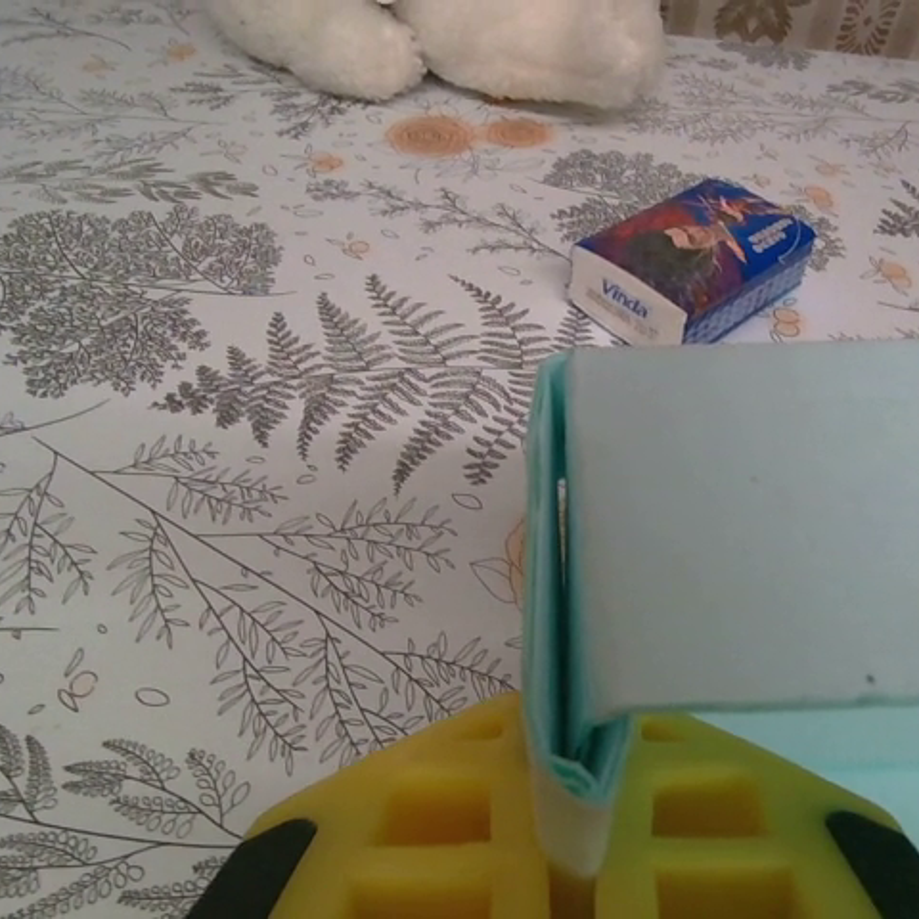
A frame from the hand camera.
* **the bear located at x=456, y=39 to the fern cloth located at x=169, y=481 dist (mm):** 246
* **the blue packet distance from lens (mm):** 245
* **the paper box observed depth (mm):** 56
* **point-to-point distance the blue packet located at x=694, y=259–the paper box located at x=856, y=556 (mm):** 205
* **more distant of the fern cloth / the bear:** bear
